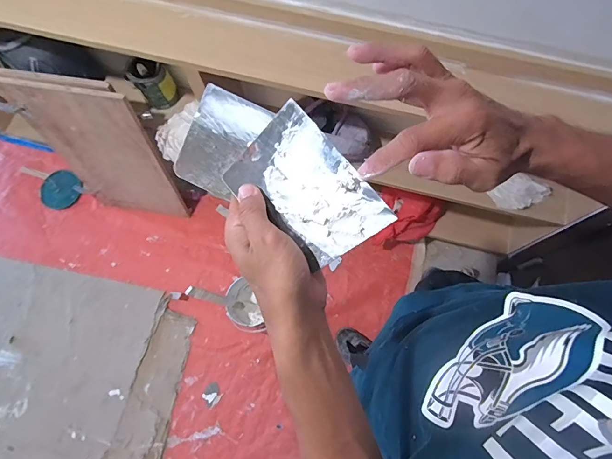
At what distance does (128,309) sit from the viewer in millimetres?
1441

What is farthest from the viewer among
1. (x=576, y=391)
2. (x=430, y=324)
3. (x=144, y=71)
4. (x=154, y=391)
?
(x=154, y=391)

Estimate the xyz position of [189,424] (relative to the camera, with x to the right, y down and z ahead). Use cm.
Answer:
(-39.8, 66.8, 130.0)

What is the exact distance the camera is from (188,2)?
82.8cm

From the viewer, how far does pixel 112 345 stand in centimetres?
140.2

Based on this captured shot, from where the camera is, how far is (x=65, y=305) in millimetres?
1456

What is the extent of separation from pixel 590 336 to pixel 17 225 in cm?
189.2

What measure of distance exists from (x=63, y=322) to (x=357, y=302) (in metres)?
1.10

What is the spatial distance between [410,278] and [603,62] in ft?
3.07

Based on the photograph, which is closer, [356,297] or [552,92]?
[552,92]

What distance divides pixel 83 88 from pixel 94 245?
0.71 meters

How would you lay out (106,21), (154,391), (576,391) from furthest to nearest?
(154,391)
(106,21)
(576,391)

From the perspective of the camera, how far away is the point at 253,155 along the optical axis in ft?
1.11

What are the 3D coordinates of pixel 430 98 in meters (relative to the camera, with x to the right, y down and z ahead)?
(0.092, -0.096, 0.270)

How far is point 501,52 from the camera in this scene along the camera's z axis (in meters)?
0.73

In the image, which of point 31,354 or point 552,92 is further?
point 31,354

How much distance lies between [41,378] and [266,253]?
58.03 inches

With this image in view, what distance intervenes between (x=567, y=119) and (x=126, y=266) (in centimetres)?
149.3

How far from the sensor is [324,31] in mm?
791

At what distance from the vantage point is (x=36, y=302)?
1.46 m

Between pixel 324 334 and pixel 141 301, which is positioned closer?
pixel 324 334

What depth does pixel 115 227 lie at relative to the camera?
1.51 metres

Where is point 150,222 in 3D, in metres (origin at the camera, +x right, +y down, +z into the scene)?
(-0.608, -0.026, 1.497)
